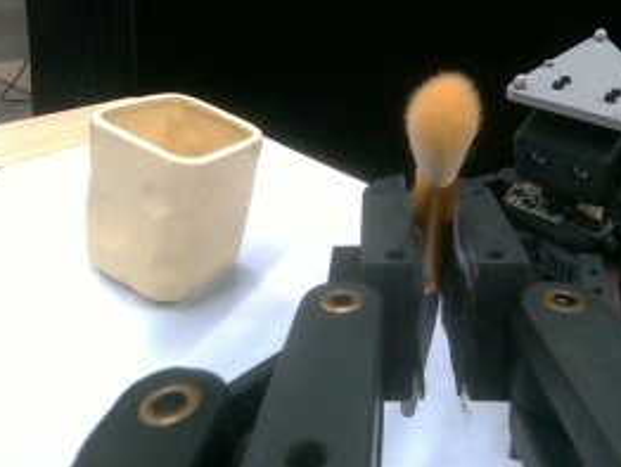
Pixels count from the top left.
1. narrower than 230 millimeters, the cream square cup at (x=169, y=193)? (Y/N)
Y
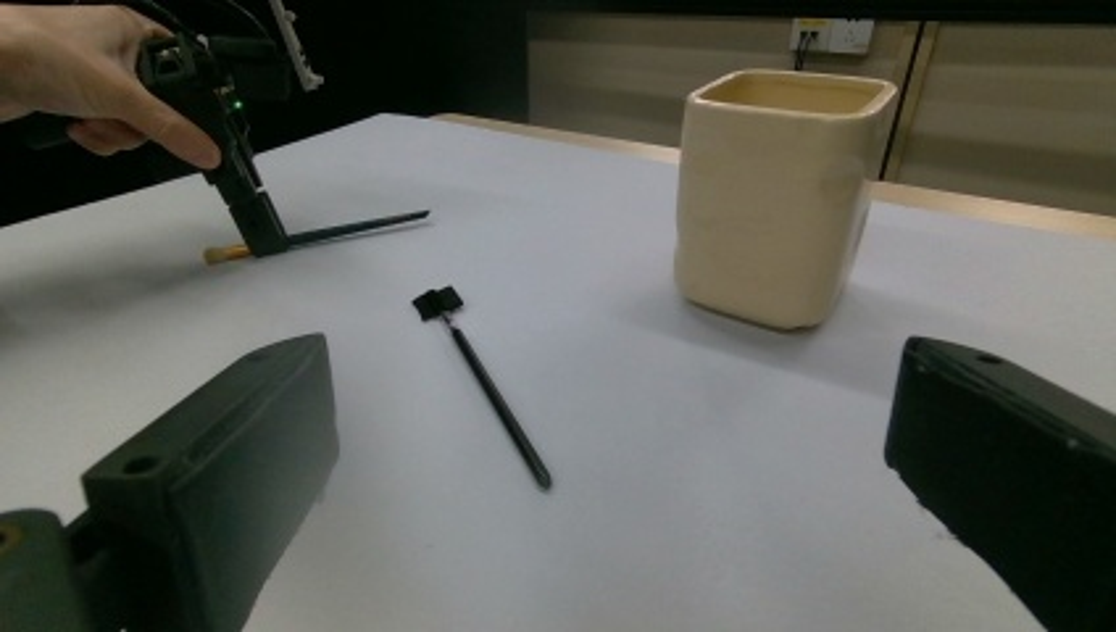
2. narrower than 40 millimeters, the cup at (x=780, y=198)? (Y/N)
N
